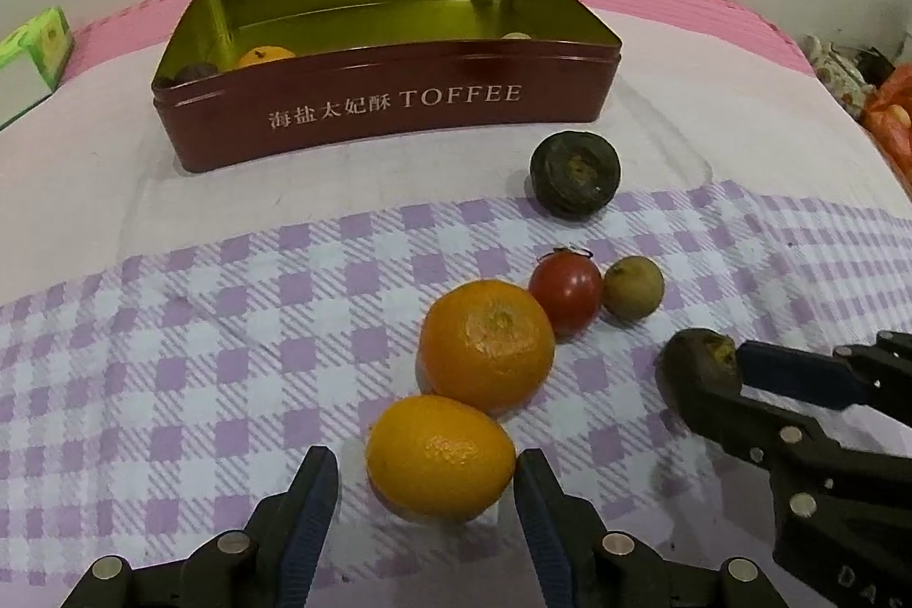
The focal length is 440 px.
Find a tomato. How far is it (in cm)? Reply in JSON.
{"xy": [566, 279], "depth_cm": 14.4}
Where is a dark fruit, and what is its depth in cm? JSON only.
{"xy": [574, 168], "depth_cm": 16.9}
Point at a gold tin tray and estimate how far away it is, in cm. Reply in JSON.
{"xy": [394, 58], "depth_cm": 16.3}
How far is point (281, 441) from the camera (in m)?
0.139
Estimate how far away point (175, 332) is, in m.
0.154
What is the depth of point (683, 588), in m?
0.064
